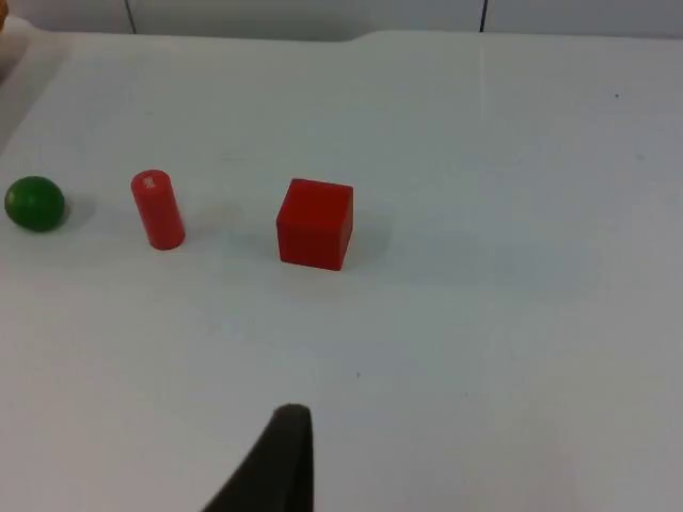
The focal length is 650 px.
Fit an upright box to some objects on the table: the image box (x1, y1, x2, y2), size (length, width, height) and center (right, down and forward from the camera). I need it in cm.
1. red cube: [276, 179, 353, 271], [5.1, 4.7, 4.9], [-1.7, -2.1, 50.3] cm
2. red cylinder: [131, 170, 185, 251], [2.8, 2.4, 6.2], [-14.0, -3.2, 50.6] cm

